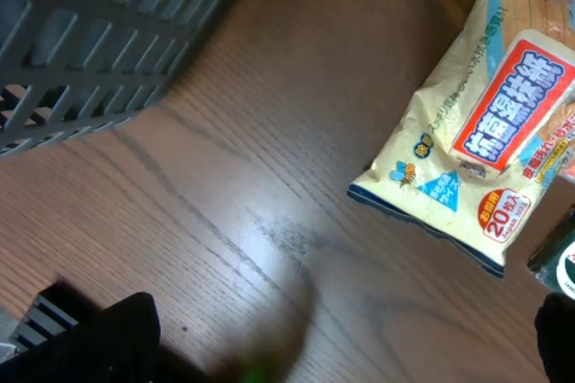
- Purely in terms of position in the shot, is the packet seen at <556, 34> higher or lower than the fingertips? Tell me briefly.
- In the shot, the packet seen at <556, 34> appears higher than the fingertips.
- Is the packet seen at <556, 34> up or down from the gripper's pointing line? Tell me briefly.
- The gripper should go up.
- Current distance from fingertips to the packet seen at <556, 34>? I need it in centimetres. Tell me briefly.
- The packet seen at <556, 34> is 23.2 cm away.
